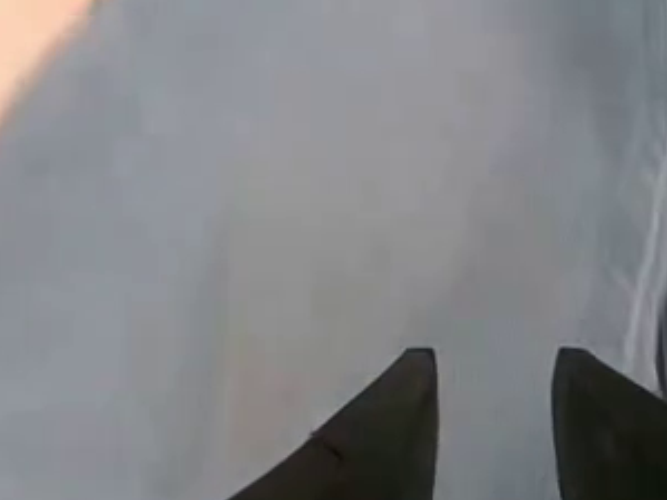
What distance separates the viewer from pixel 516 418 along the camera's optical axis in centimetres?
21.1

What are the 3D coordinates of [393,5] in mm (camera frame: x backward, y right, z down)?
(-279, 24, -94)

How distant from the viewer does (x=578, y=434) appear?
0.092m

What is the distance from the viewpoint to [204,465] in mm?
228

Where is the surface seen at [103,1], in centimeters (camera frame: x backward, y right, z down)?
(-32.8, -9.8, -10.8)

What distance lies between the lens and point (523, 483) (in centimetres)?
20.2

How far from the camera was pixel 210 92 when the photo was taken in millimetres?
283

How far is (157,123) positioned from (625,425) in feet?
0.780

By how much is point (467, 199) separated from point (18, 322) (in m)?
0.161

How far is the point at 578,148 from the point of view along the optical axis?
0.787ft

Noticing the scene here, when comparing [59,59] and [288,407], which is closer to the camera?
[288,407]

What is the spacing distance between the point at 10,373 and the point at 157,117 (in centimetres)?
10.5

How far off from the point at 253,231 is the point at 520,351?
0.100m

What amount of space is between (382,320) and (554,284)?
0.184 ft

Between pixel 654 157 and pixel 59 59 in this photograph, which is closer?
pixel 654 157

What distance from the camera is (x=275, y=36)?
0.942ft

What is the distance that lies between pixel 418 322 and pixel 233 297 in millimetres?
63

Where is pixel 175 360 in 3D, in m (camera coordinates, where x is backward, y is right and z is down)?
(-0.244, -0.051, 0.036)

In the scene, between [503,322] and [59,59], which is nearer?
[503,322]

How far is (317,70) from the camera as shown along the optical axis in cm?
27.6

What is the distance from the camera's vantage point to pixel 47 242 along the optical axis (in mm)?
275
